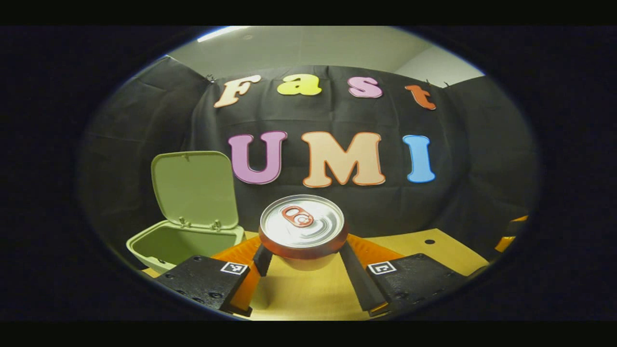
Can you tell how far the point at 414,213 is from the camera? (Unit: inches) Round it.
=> 23 in
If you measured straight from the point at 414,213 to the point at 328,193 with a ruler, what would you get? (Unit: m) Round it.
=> 0.44 m
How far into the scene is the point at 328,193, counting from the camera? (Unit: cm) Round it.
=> 64 cm
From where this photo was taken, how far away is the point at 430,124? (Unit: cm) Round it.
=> 53 cm
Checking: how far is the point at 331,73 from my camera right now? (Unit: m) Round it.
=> 0.64 m
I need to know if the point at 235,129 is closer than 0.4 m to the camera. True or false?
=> false
